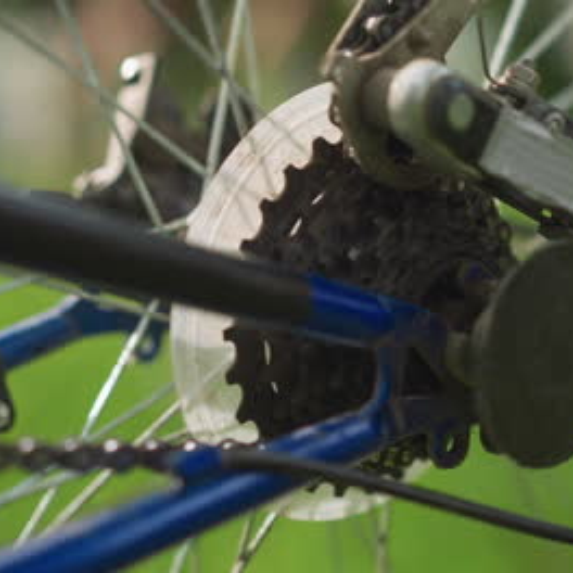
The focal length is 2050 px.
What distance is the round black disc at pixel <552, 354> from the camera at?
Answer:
0.691 meters.
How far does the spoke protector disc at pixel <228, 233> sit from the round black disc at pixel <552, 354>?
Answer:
0.133 meters.
